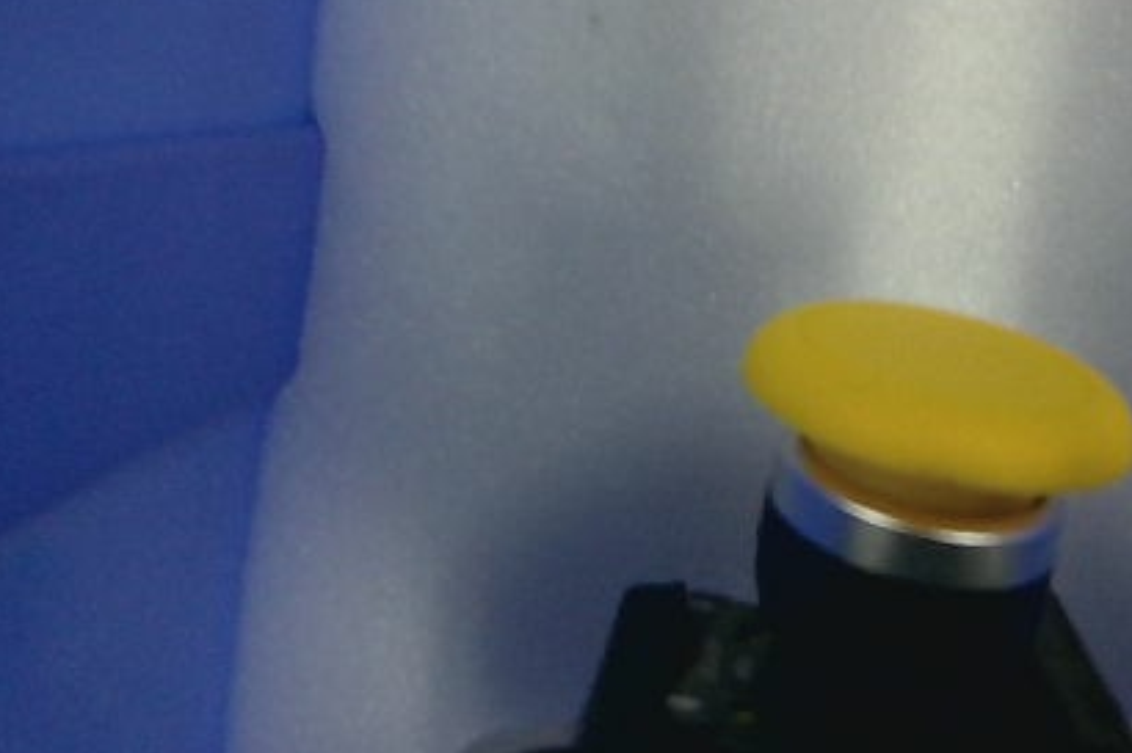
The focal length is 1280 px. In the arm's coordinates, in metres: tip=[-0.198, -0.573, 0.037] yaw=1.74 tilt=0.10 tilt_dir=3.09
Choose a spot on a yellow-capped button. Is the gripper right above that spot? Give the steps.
Yellow-capped button: pixel (942, 417)
Spot straight below the gripper: (829, 635)
Error right in the image ≈ 0.009 m
Error up in the image ≈ 0.035 m
Image right, in the arm's axes = (cos(yaw), sin(yaw)) = (cos(1.74), sin(1.74)) = (-0.168, 0.986)
Image up, in the arm's axes = (-sin(yaw), cos(yaw)) = (-0.986, -0.168)
Move = error right × image right + error up × image up = 0.009 × (-0.168, 0.986) + 0.035 × (-0.986, -0.168) = (-0.036, 0.003) m
New position = tip + move = (-0.198, -0.573) + (-0.036, 0.003) = (-0.234, -0.570) m
Length of the move = √((-0.036)² + 0.003²) = 0.036 m
Lined up (within 0.02 m)? 0.036 ≥ 0.02, so no
